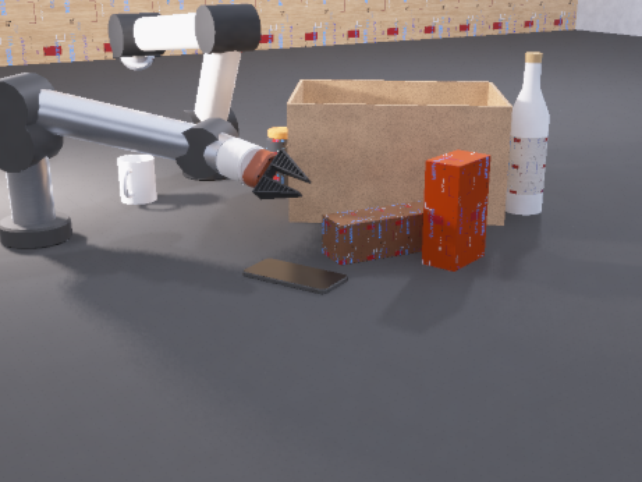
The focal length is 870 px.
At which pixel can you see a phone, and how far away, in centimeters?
(295, 276), 132.9 centimeters

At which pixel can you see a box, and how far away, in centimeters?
[372,233], 140.5 centimeters

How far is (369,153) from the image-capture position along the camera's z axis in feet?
5.152

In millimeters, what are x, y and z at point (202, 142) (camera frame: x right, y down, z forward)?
(-205, -170, 1521)

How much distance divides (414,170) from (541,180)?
263 millimetres

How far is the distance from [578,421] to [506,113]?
2.429 feet

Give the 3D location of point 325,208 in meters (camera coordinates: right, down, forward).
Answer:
(0.008, -0.060, 1.608)

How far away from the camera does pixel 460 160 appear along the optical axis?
52.91 inches

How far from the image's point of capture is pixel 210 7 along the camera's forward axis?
171.8 centimetres

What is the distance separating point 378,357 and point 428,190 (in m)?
0.371

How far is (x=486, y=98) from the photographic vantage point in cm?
181.7

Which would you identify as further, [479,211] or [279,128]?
[279,128]

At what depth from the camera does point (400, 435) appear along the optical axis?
90.4cm

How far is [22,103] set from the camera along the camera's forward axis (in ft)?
4.604

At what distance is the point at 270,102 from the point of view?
287.2cm

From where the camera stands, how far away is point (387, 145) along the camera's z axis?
1.563 meters

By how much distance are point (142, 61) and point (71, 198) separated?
0.483 m

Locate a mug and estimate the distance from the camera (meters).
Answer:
(137, 179), 1.721 meters
